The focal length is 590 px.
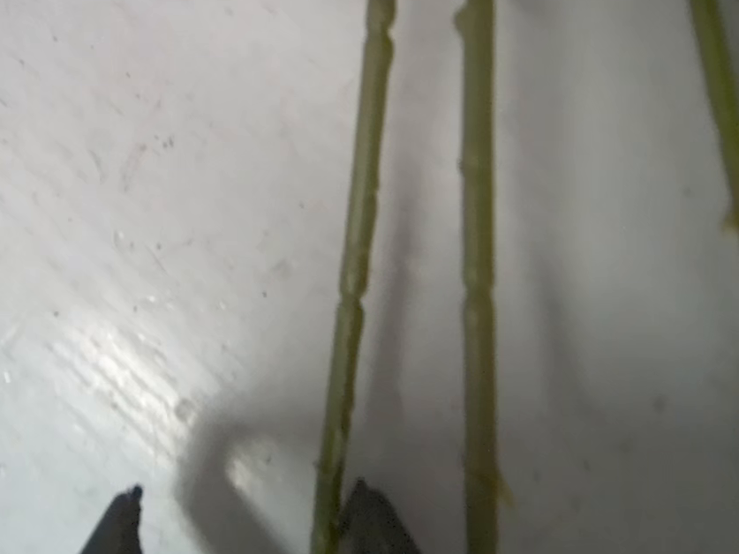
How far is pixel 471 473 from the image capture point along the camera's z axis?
10.4 cm

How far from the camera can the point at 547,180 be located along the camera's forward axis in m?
0.097

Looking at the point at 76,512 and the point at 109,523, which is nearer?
the point at 109,523

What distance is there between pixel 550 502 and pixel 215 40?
0.087 meters

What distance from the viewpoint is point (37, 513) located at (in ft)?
0.363

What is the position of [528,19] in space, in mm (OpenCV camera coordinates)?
(24, -38, 94)

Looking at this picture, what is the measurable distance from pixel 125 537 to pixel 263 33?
7.5cm

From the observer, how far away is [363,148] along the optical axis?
0.098m

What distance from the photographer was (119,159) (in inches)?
3.95

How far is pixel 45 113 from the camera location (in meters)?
0.100

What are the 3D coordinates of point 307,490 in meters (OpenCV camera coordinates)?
(-0.012, 0.033, 0.107)

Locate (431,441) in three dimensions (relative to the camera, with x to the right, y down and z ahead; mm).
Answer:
(8, 24, 104)

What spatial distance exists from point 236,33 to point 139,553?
7.8 cm

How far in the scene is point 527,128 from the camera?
0.096m

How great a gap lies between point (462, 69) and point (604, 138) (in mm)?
23

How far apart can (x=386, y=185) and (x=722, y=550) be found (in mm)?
67

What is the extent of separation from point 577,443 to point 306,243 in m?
0.049

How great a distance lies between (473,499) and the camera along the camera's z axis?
0.105 m

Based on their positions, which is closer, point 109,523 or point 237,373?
point 109,523

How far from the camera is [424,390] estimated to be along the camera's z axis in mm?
103

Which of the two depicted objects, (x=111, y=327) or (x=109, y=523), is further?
(x=111, y=327)
